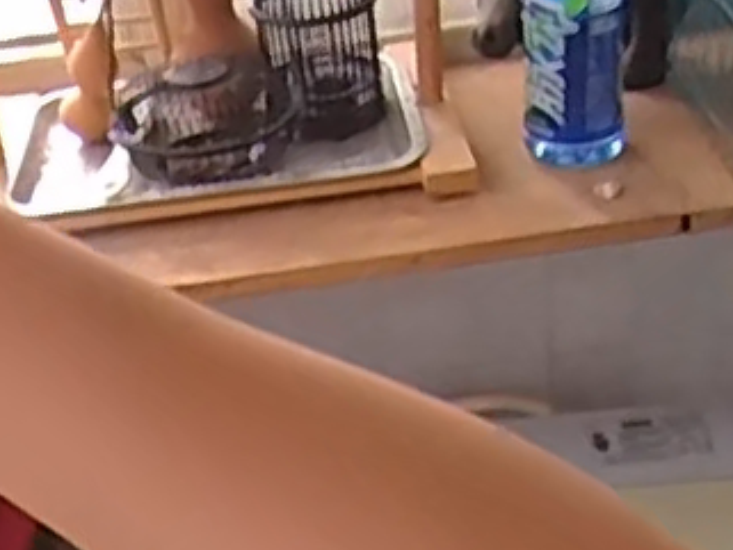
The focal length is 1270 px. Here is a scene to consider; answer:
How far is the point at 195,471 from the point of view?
0.269 m

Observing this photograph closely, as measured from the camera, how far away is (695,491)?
0.978 m

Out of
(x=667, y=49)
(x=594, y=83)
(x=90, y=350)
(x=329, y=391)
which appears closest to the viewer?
(x=90, y=350)

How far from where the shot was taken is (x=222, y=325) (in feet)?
0.908

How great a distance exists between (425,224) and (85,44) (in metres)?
0.279

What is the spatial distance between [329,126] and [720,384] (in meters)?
0.507

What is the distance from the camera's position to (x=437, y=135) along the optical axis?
0.893 metres

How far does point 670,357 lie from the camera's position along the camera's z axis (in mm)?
1235

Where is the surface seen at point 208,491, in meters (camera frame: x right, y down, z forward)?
(-0.034, 0.046, 0.271)

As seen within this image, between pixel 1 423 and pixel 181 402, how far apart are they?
0.123ft

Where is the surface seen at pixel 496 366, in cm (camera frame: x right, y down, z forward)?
(12.1, 8.6, 119.1)

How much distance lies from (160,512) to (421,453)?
6.2 centimetres

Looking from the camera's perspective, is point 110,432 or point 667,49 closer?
point 110,432

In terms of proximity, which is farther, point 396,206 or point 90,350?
point 396,206

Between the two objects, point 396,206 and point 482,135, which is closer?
point 396,206

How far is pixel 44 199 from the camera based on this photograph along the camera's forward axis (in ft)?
2.890

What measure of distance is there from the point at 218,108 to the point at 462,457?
69.7cm

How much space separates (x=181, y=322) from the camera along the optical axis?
271 mm

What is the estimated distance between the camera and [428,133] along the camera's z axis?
0.900 m

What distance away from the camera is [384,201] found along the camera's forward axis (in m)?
0.868

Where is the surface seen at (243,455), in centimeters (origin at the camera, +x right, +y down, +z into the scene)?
(-2.7, 3.9, 27.2)

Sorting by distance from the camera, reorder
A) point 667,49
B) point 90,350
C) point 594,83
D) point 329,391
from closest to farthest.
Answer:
point 90,350, point 329,391, point 594,83, point 667,49

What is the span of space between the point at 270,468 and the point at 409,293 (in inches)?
30.06
